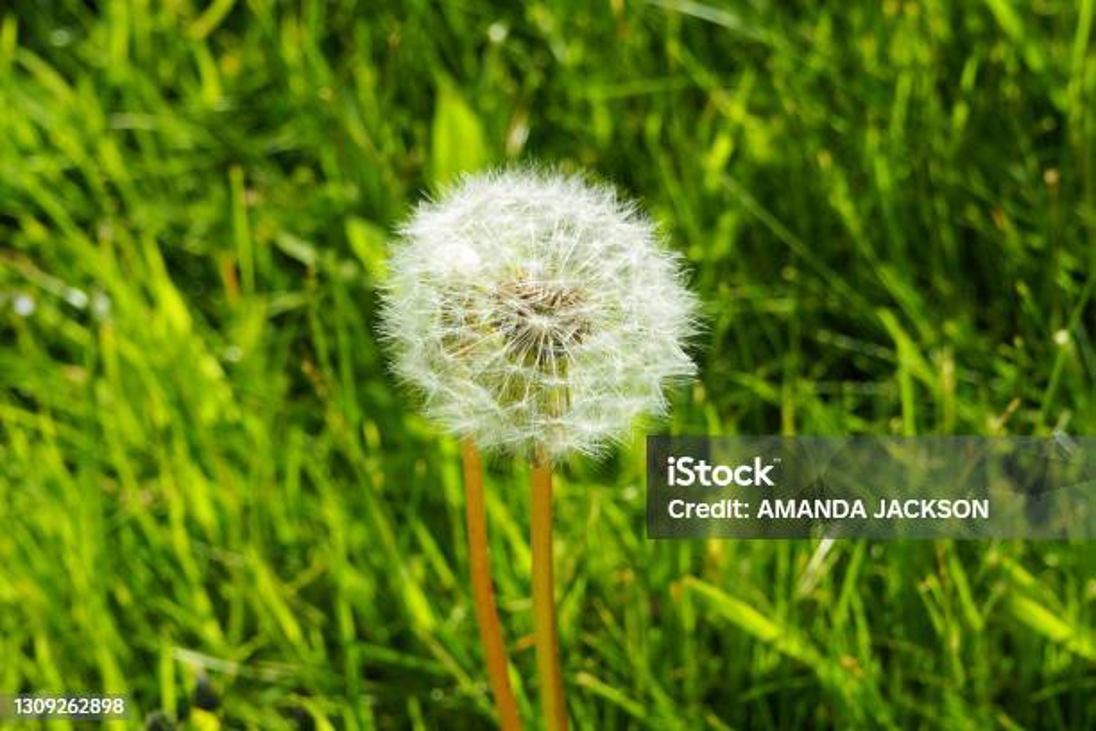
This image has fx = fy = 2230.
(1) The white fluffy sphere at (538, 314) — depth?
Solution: 12.4 in.
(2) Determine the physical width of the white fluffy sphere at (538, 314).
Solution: 1.9 in.
